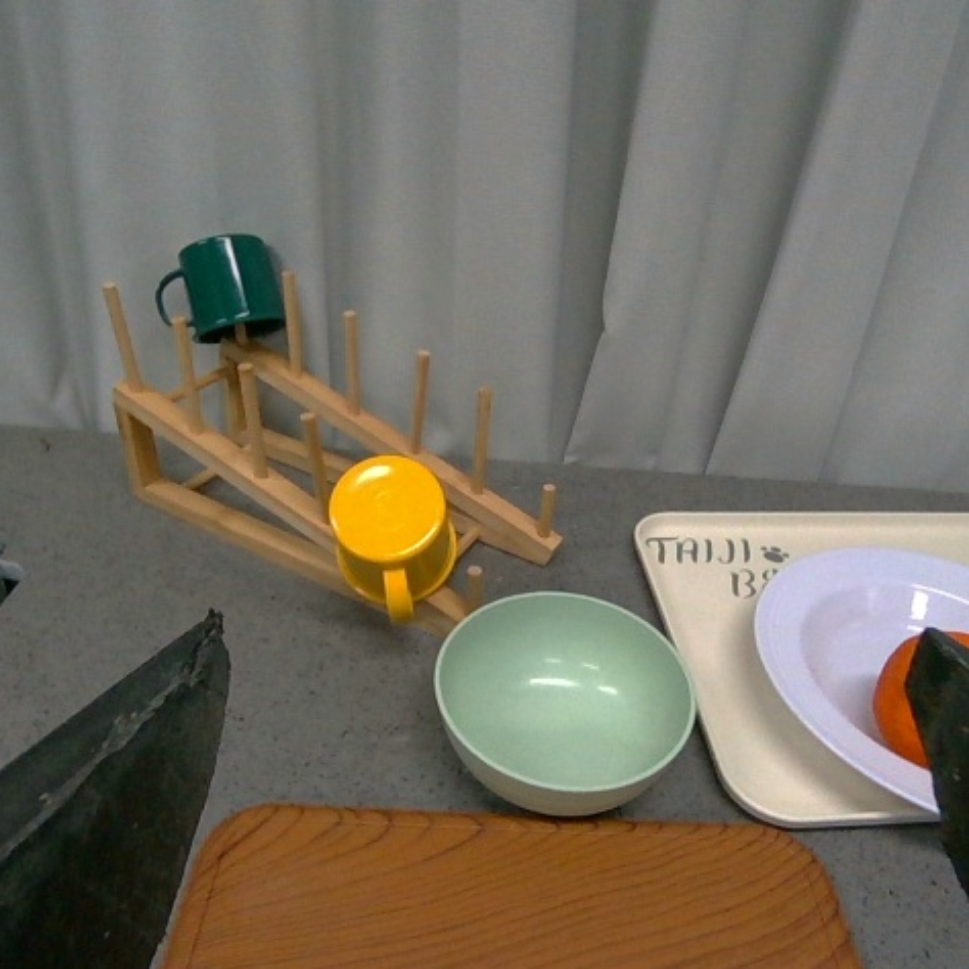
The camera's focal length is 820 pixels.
(1) Would the hand remain short of the wooden board seen at 508,900 following a 100 millimetres forward move along its axis? Reply YES or NO.
Solution: YES.
(2) vertical distance from gripper axis to the wooden board seen at 508,900 (end-effector frame)? A rough figure will do. Tell me briefly.
Solution: About 274 millimetres down.
